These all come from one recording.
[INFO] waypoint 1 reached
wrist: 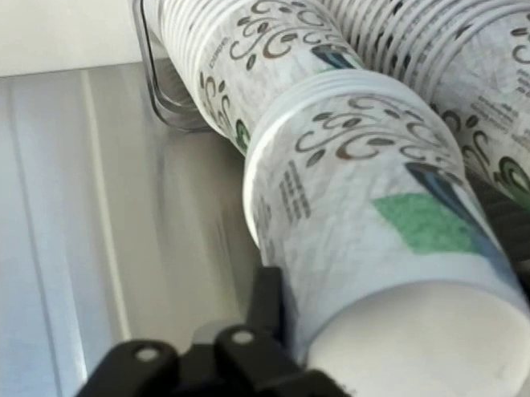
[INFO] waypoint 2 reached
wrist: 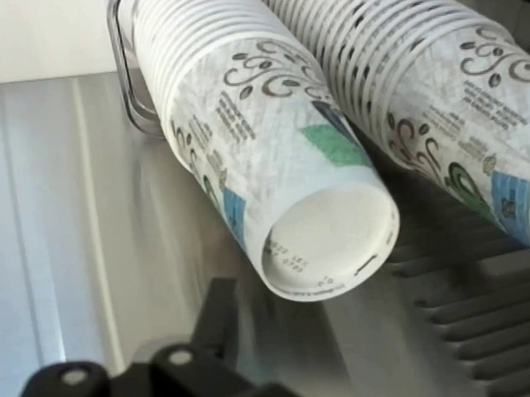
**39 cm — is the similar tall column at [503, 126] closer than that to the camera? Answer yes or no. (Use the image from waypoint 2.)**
yes

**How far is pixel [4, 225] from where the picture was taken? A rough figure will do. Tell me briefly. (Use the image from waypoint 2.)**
33 cm from the camera.

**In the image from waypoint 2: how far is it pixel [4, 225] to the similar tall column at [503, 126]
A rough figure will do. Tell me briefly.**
Around 26 cm.

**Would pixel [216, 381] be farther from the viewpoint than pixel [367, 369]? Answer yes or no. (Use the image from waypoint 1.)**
no

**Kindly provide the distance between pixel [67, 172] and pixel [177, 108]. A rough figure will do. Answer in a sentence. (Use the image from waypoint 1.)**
I'd say 8 cm.

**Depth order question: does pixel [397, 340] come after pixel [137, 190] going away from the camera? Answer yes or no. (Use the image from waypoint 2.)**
no

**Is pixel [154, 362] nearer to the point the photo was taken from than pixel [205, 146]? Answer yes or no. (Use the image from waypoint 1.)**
yes

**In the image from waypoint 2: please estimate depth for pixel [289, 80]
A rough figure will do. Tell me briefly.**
About 26 cm.

